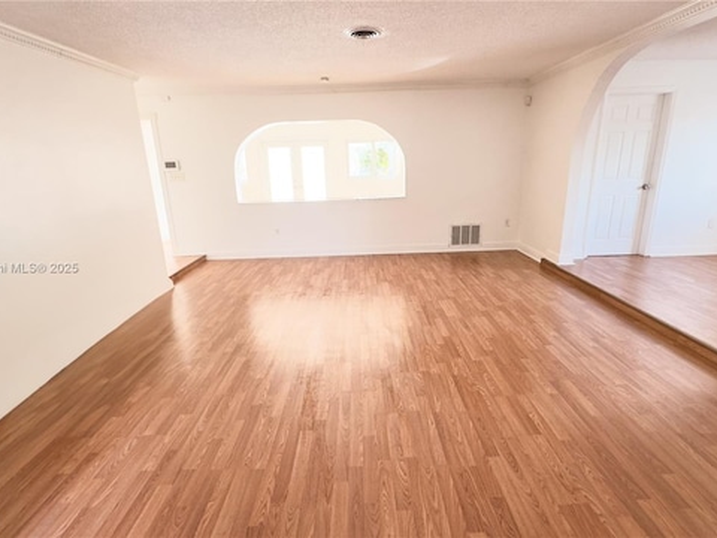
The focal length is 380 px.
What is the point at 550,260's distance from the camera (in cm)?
506

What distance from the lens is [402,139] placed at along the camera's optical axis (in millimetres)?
5763

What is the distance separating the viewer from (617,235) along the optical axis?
527cm

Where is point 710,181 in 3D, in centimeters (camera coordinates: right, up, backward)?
(466, 116, -496)

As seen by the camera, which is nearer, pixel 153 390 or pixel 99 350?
pixel 153 390

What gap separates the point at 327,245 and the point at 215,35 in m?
3.60

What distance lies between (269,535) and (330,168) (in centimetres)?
943

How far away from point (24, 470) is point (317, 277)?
3495mm

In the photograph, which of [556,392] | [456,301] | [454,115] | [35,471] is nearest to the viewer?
[35,471]

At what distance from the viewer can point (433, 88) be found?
558 centimetres

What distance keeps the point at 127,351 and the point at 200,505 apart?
76.8 inches

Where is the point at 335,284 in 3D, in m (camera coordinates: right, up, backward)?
(-0.29, -0.20, -4.77)

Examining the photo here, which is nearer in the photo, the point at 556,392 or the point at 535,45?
the point at 556,392

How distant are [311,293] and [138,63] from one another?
2897 mm

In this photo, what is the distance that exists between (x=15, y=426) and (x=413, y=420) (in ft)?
7.68

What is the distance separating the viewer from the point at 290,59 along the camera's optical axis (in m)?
3.80

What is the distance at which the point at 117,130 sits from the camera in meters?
3.79

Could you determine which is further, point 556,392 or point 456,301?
point 456,301

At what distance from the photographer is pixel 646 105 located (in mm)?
4842

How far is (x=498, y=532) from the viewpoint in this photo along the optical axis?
4.93 ft

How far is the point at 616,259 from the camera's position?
5.12m

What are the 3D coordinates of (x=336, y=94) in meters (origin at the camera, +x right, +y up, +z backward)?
(-0.31, 2.56, -5.60)

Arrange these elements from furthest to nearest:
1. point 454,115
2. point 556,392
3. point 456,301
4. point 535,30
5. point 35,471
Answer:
point 454,115 > point 456,301 > point 535,30 > point 556,392 > point 35,471
